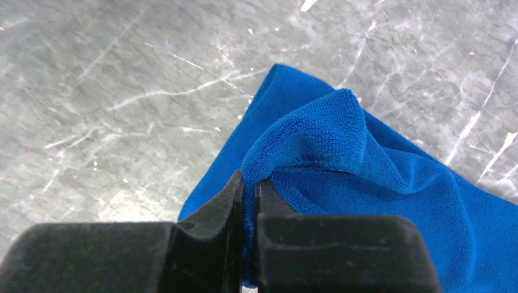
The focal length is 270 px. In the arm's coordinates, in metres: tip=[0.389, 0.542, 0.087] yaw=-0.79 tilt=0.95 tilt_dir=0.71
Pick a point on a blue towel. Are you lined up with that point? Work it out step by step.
Blue towel: at (315, 140)
Going straight down, the gripper lands at: (248, 174)
Error right in the image ≈ 0.033 m
Error up in the image ≈ 0.021 m
Image right, in the arm's axes = (cos(yaw), sin(yaw)) = (cos(-0.79), sin(-0.79)) = (0.704, -0.710)
Image up, in the arm's axes = (-sin(yaw), cos(yaw)) = (0.710, 0.704)
Move = error right * image right + error up * image up = 0.033 * (0.704, -0.710) + 0.021 * (0.710, 0.704) = (0.038, -0.009) m
Target = tip + move = (0.389, 0.542) + (0.038, -0.009) = (0.427, 0.533) m
Distance to move = sqrt(0.038^2 + (-0.009)^2) = 0.039 m
Lined up (within 0.02 m)? 0.039 >= 0.02, so no
